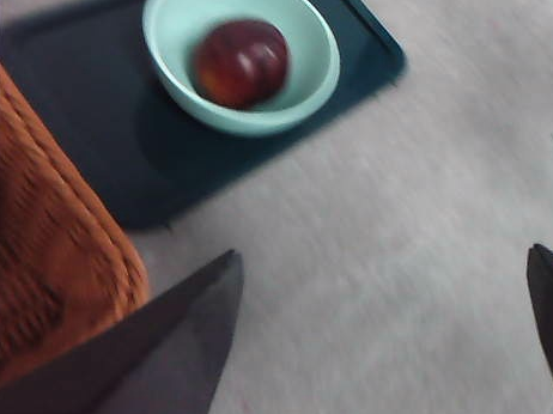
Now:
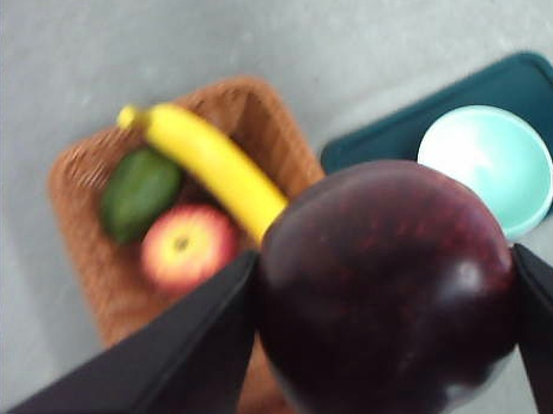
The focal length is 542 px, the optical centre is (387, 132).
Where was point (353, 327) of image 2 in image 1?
moved
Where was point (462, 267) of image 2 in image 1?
moved
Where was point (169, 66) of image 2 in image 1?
out of view
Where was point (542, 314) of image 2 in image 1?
on the gripper
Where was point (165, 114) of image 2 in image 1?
out of view
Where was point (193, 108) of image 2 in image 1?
out of view
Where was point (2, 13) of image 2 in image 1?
out of view
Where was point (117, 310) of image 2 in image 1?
out of view
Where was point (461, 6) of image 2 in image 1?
out of view
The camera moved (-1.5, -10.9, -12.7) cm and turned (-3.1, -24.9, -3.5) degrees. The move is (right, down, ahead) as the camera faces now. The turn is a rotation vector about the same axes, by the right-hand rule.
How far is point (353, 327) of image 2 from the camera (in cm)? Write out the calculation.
Same point in image 1: it moved, so can't triangulate
Estimated depth ≈ 9.4 cm
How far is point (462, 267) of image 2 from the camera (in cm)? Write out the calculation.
Same point in image 1: it moved, so can't triangulate
Estimated depth ≈ 9.8 cm
